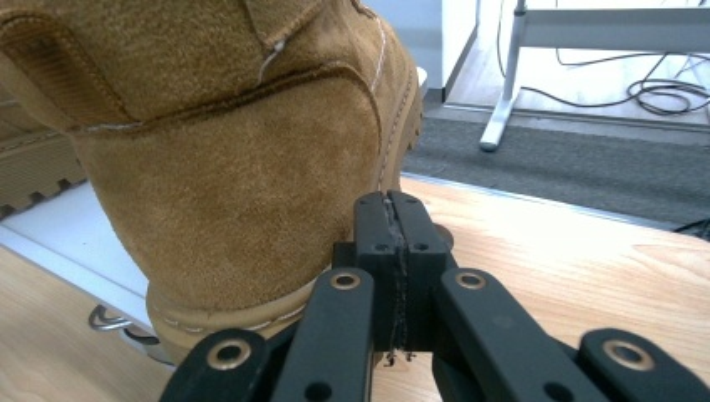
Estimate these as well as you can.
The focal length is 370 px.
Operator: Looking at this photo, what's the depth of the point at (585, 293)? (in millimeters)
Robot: 318 mm.
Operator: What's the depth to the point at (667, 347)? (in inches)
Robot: 11.0 in.
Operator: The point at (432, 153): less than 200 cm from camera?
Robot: Yes.
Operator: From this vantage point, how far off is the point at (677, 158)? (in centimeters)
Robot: 125.8 cm.
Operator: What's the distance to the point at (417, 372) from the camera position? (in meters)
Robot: 0.293 m.
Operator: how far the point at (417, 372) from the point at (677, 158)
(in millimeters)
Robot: 1472 mm.
